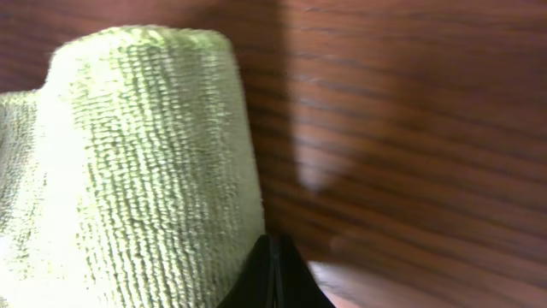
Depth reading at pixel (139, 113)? about 7.5 cm
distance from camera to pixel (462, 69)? about 7.2 cm
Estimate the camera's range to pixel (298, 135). about 9.1 cm
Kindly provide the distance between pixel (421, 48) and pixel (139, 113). about 7.8 cm
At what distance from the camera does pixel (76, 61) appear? about 7.4 cm
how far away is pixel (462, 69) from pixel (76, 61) about 10.3 cm
